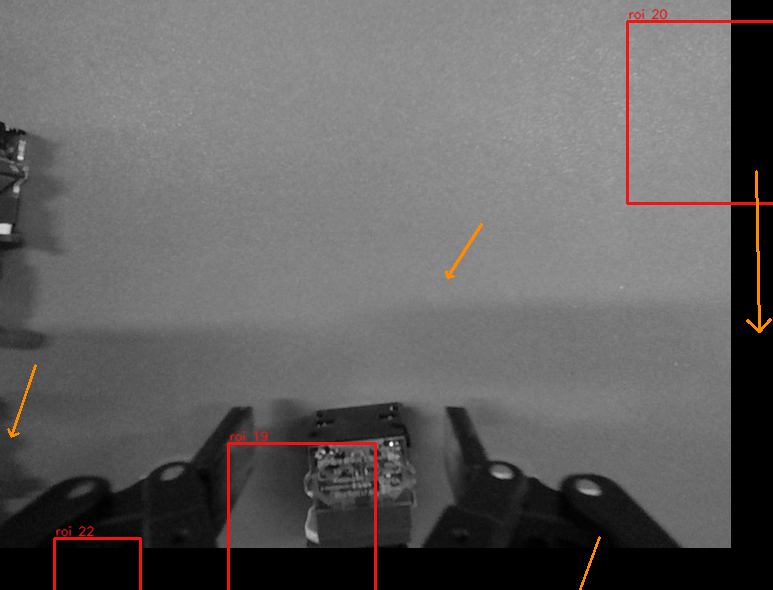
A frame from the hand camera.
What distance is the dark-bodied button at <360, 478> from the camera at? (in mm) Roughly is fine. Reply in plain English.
The distance between the lens and the dark-bodied button at <360, 478> is 147 mm.
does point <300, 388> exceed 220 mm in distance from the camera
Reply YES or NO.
NO
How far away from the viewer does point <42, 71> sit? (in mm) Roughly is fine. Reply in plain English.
Measured from the camera, point <42, 71> is 156 mm away.
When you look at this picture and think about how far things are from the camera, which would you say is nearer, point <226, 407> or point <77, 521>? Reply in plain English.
Of point <77, 521> and point <226, 407>, the one nearer the lens is point <77, 521>.
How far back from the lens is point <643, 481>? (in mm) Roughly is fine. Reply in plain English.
Seen from the camera, point <643, 481> lies at a depth of 178 mm.
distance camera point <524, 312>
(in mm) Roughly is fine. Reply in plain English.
From where the picture was taken, point <524, 312> is about 169 mm away.
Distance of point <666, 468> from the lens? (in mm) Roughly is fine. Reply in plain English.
The depth of point <666, 468> is 177 mm.
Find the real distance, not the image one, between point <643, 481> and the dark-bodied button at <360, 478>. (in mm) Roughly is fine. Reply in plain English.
distance from point <643, 481> to the dark-bodied button at <360, 478> is roughly 119 mm
